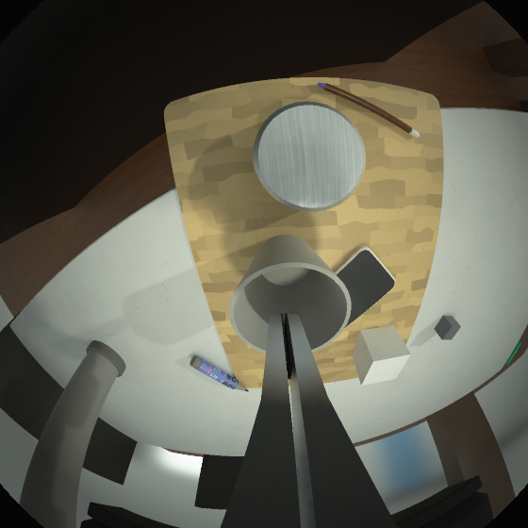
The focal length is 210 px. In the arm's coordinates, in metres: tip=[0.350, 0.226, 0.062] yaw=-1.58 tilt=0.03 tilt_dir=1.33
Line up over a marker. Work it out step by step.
Marker: pixel (216, 373)
Going straight down, the gripper lands at: (279, 251)
Error right in the picture ≈ -0.085 m
Error up in the picture ≈ -0.193 m
Picture right, in the arm's axes = (cos(yaw), sin(yaw)) = (cos(-1.58), sin(-1.58)) = (-0.009, -1.000)
Picture up, in the arm's axes = (-sin(yaw), cos(yaw)) = (1.000, -0.009)
Move = error right × picture right + error up × picture up = -0.085 × (-0.009, -1.000) + (-0.193) × (1.000, -0.009) = (-0.192, 0.087) m
Goal = tip + move = (0.350, 0.226) + (-0.192, 0.087) = (0.158, 0.313) m
Distance to move = √((-0.192)² + 0.087²) = 0.211 m
Already lined up (within 0.02 m)? 0.211 ≥ 0.02, so no
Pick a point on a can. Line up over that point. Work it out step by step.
Can: pixel (309, 156)
Going straight down, the gripper lands at: (279, 251)
Error right in the picture ≈ 0.019 m
Error up in the picture ≈ 0.087 m
Picture right, in the arm's axes = (cos(yaw), sin(yaw)) = (cos(-1.58), sin(-1.58)) = (-0.009, -1.000)
Picture up, in the arm's axes = (-sin(yaw), cos(yaw)) = (1.000, -0.009)
Move = error right × picture right + error up × picture up = 0.019 × (-0.009, -1.000) + 0.087 × (1.000, -0.009) = (0.087, -0.020) m
Goal = tip + move = (0.350, 0.226) + (0.087, -0.020) = (0.437, 0.206) m
Distance to move = √(0.087² + (-0.020)²) = 0.089 m
Already lined up (within 0.02 m)? 0.089 ≥ 0.02, so no
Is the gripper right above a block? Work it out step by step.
Block: pixel (379, 354)
Going straight down, the gripper lands at: (279, 251)
Error right in the picture ≈ 0.123 m
Error up in the picture ≈ -0.111 m
Picture right, in the arm's axes = (cos(yaw), sin(yaw)) = (cos(-1.58), sin(-1.58)) = (-0.009, -1.000)
Picture up, in the arm's axes = (-sin(yaw), cos(yaw)) = (1.000, -0.009)
Move = error right × picture right + error up × picture up = 0.123 × (-0.009, -1.000) + (-0.111) × (1.000, -0.009) = (-0.112, -0.122) m
Goal = tip + move = (0.350, 0.226) + (-0.112, -0.122) = (0.238, 0.104) m
Distance to move = √((-0.112)² + (-0.122)²) = 0.166 m
Lined up (within 0.02 m)? 0.166 ≥ 0.02, so no
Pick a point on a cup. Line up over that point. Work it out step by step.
Cup: pixel (289, 294)
Going straight down, the gripper lands at: (279, 251)
Error right in the picture ≈ 0.011 m
Error up in the picture ≈ -0.040 m
Picture right, in the arm's axes = (cos(yaw), sin(yaw)) = (cos(-1.58), sin(-1.58)) = (-0.009, -1.000)
Picture up, in the arm's axes = (-sin(yaw), cos(yaw)) = (1.000, -0.009)
Move = error right × picture right + error up × picture up = 0.011 × (-0.009, -1.000) + (-0.040) × (1.000, -0.009) = (-0.040, -0.011) m
Goal = tip + move = (0.350, 0.226) + (-0.040, -0.011) = (0.310, 0.215) m
Distance to move = √((-0.040)² + (-0.011)²) = 0.041 m
Already lined up (within 0.02 m)? 0.041 ≥ 0.02, so no
